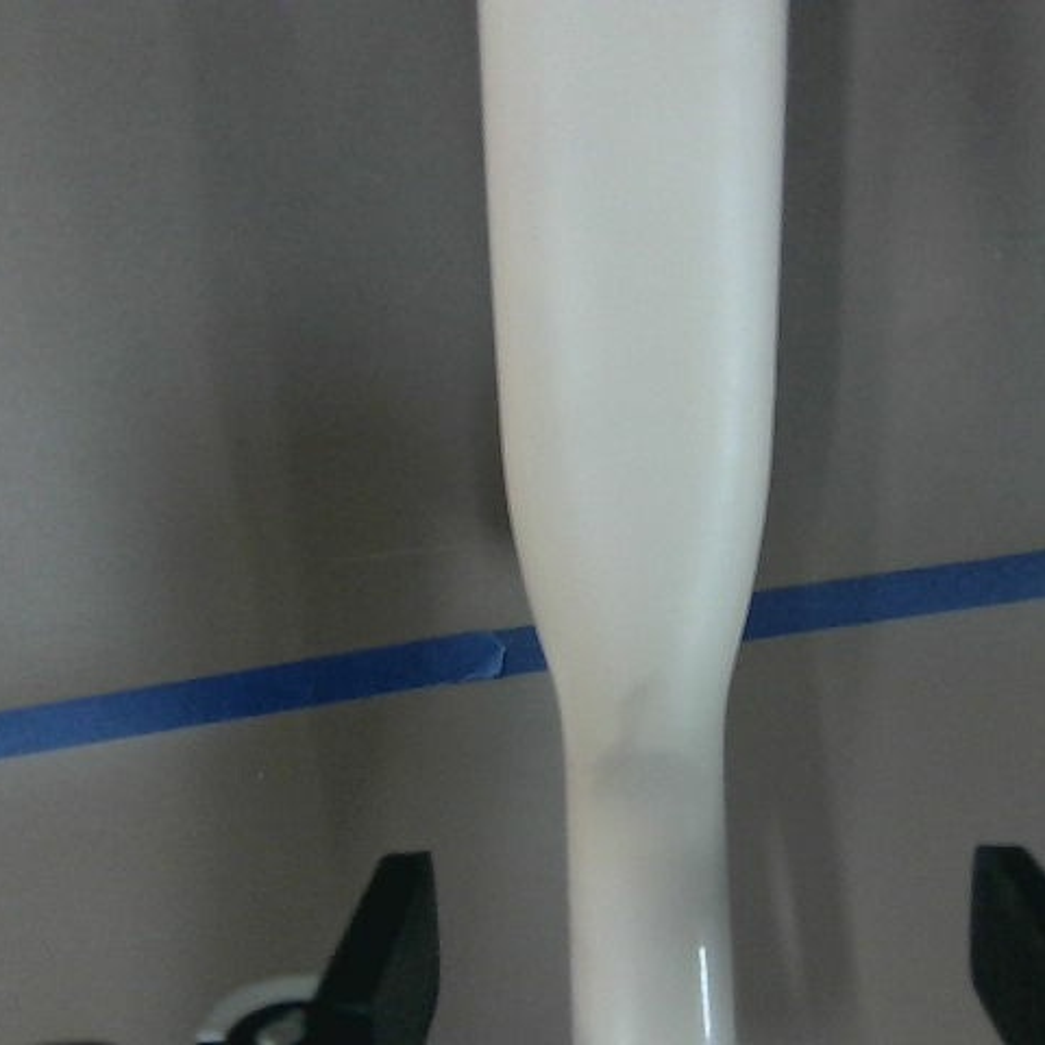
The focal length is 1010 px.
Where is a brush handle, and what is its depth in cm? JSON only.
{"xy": [630, 109], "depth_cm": 12.4}
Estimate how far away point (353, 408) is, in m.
0.188
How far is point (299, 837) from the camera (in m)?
0.208
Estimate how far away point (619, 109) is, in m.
0.124
